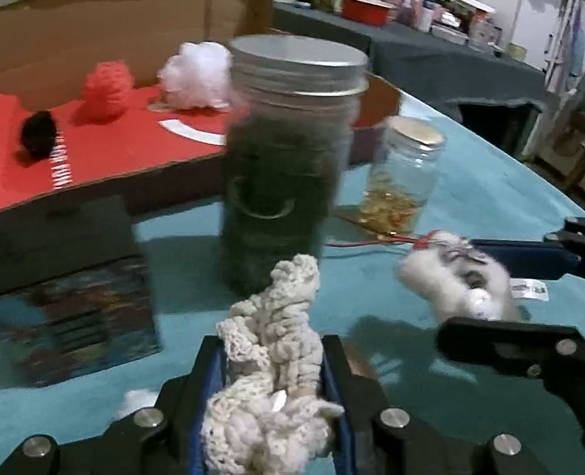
the camera and the spot at x=312, y=311 more than 12 cm apart? Write 1 for yes and 0 for no. 1
I want the one farther from the camera, the spot at x=324, y=377 or the spot at x=330, y=276. the spot at x=330, y=276
In terms of depth, which comes first from the camera: the spot at x=329, y=317 or the spot at x=18, y=261? the spot at x=18, y=261
How far is it from the spot at x=324, y=377 over to the spot at x=18, y=261? 11.2 cm
Length of the straight line joining the spot at x=312, y=311 and the spot at x=329, y=317? 0.9 cm
From the camera's point of view, which is nearer: the spot at x=540, y=180 or the spot at x=405, y=188? the spot at x=405, y=188
Any idea how far the spot at x=540, y=180 is from the spot at x=405, y=188? 28.8 cm
